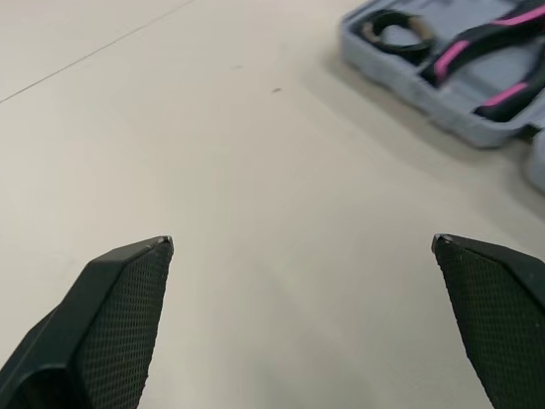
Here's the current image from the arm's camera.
the point at column 433, row 73 ↔ the case at column 474, row 116 distance:
3.5 cm
straight-line distance the point at column 142, row 257 to the point at column 398, row 111:
18.0 cm
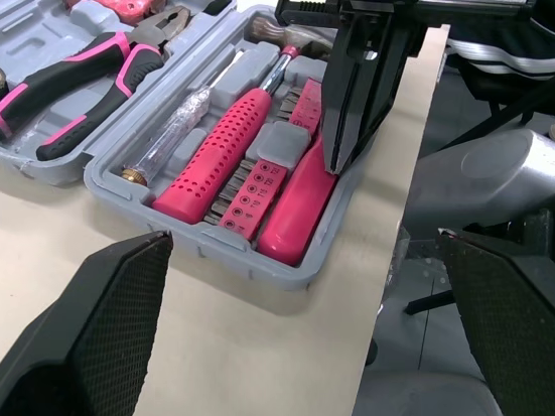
the pink-handled hammer at column 221, row 153 ↔ the point at column 165, row 245 distance:
11.0 cm
straight-line distance the point at column 60, row 255 to the point at column 463, row 74:
97.0 cm
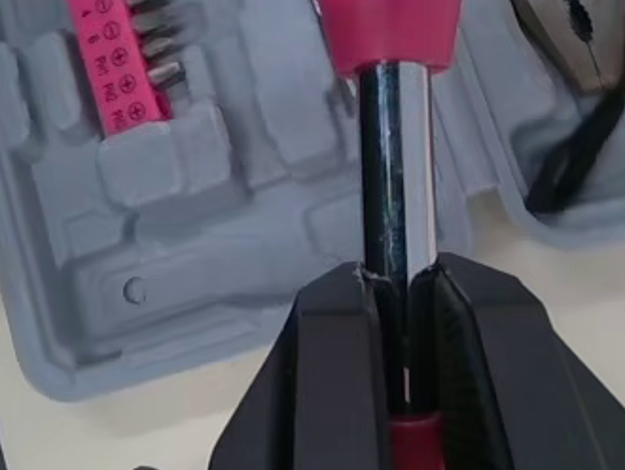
the point at column 78, row 131 ↔ the point at column 512, row 243 distance:
11.7 cm
straight-line distance the point at column 487, row 304 to the point at column 205, row 398:
13.4 cm
